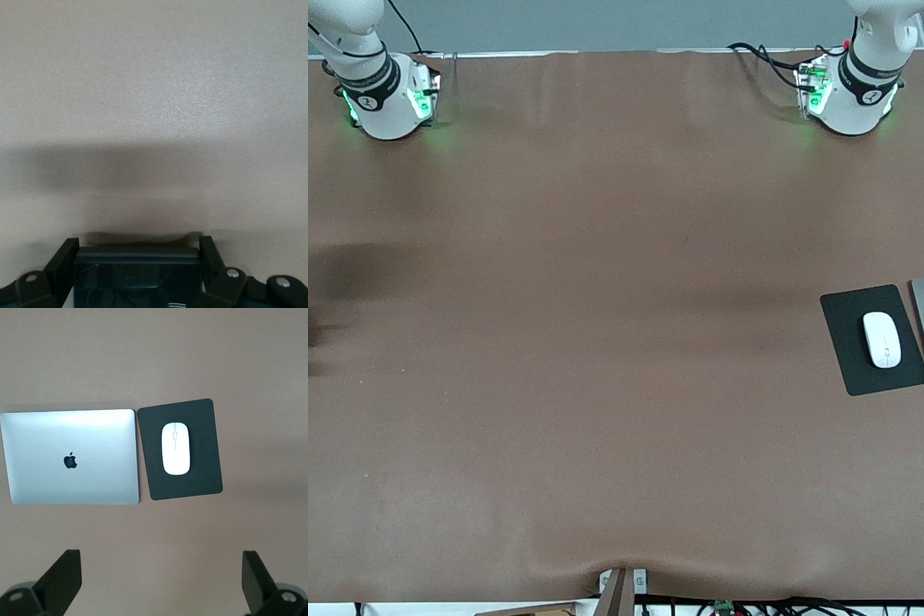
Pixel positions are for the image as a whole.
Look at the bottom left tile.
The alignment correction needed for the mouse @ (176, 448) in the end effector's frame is 0.6 centimetres right and 5.2 centimetres up.
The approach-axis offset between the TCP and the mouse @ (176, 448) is 42.1 centimetres.
